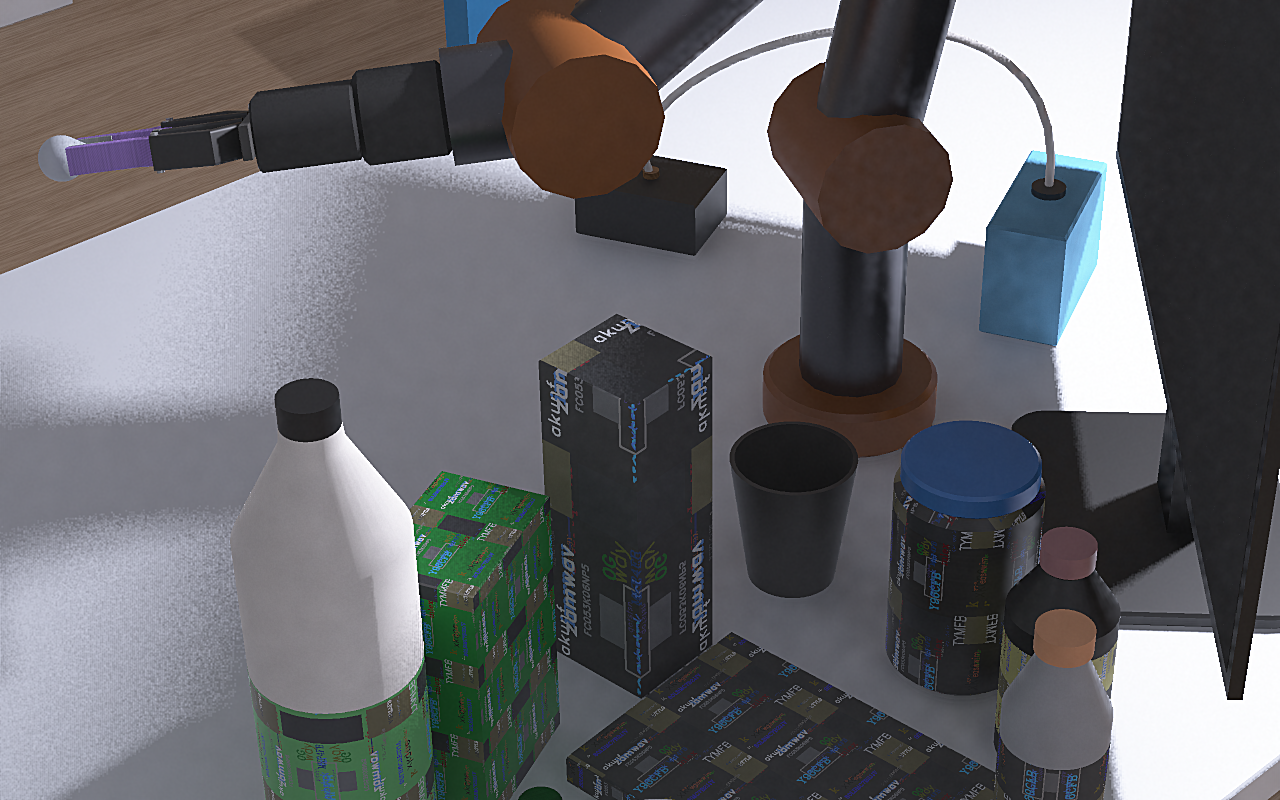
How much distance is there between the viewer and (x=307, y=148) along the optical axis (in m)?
1.36

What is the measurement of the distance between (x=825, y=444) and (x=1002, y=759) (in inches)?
12.24

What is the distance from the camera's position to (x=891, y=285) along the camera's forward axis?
5.155 ft

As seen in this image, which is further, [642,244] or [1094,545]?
[642,244]

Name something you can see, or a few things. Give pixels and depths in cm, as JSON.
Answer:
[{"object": "monitor", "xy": [1202, 334], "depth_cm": 134.3}, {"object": "bottle", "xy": [331, 616], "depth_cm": 113.8}]

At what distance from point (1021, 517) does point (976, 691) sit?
4.71 inches

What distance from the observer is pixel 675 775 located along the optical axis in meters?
1.33

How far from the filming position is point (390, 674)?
117.4 cm

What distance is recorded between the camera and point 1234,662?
123.1 centimetres

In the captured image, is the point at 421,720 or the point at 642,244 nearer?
the point at 421,720

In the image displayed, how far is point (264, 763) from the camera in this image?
1218 mm

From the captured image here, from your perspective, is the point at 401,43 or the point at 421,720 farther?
the point at 401,43

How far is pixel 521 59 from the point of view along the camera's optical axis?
53.75 inches

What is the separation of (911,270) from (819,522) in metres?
0.41

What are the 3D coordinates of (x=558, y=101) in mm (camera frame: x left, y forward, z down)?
(46, 1351, -167)

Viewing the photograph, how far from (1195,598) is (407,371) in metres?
0.57

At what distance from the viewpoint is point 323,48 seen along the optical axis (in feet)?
12.00

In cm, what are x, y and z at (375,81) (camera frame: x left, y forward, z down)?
(15.1, 137.9, -18.2)
